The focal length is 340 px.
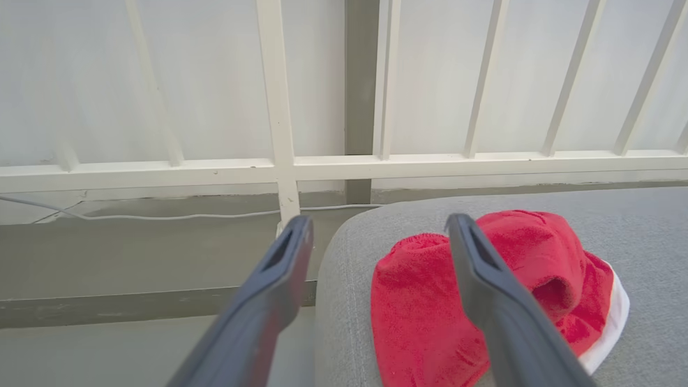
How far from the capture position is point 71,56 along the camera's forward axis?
2.545ft

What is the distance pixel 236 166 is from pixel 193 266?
0.22 meters

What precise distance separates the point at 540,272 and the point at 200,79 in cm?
84.8

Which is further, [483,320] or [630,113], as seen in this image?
[630,113]

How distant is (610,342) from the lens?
9.00 inches

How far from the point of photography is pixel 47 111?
60.4 cm

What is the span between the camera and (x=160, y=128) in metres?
0.63

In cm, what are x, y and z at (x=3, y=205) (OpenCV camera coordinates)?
(-80.8, 2.7, 82.4)

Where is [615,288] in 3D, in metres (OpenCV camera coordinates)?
(0.221, 0.077, 0.258)

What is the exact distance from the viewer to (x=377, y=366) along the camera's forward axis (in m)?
0.24

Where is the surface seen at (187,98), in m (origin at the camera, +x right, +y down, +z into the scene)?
(-0.377, -0.229, 0.845)

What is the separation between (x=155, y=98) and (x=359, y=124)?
0.44m

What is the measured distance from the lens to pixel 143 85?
815 millimetres

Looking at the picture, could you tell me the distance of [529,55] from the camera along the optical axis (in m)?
0.83

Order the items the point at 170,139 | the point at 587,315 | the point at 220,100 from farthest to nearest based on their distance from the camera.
1. the point at 220,100
2. the point at 170,139
3. the point at 587,315

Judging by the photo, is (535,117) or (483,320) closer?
(483,320)

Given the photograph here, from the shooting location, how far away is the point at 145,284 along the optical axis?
0.67m

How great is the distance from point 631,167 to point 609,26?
0.32 metres

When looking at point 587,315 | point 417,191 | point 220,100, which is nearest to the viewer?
point 587,315

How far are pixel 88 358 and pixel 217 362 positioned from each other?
738 millimetres

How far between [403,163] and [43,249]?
2.598 feet

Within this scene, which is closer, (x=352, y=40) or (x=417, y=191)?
(x=352, y=40)

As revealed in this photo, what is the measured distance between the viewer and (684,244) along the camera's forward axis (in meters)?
0.31
